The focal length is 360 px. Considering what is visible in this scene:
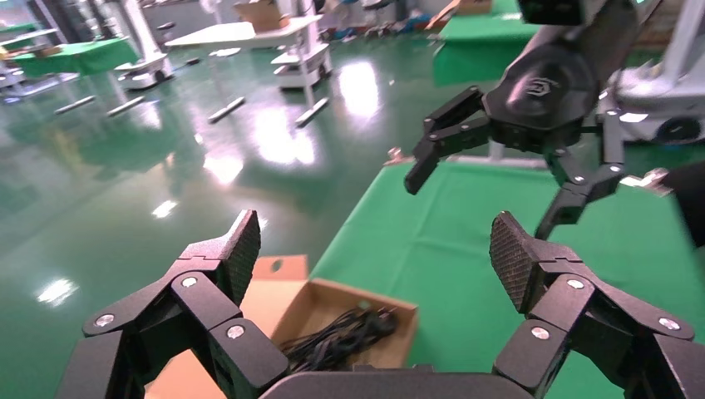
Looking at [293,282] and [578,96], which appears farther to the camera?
[293,282]

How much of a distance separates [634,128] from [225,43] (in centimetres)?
296.6

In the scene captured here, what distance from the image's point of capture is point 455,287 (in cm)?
59.5

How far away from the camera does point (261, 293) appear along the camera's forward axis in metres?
0.641

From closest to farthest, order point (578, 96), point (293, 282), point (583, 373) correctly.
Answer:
point (578, 96) < point (583, 373) < point (293, 282)

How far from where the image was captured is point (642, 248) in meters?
0.606

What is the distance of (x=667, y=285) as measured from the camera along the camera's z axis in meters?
0.542

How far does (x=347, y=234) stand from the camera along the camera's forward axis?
741 mm

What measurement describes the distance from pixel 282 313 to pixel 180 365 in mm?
181

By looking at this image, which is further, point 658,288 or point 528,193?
point 528,193

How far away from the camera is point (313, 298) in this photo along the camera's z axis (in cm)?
59.9

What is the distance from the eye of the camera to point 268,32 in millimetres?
2966

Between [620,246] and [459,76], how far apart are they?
1.405 metres

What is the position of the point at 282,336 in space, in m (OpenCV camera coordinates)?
(-0.105, 0.196, 0.534)

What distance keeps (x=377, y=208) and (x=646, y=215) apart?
1.669 ft

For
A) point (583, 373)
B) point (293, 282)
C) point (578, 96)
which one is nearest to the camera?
point (578, 96)

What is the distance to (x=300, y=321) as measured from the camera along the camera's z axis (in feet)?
1.865

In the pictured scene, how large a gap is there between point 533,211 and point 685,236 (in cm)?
23.7

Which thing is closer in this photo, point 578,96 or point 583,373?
point 578,96

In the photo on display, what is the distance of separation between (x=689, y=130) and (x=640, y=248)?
2033 millimetres

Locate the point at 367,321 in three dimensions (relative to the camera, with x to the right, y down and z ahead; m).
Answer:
(0.022, 0.175, 0.537)

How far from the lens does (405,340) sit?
51.9 cm

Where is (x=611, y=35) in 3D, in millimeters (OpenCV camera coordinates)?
(194, -127, 270)
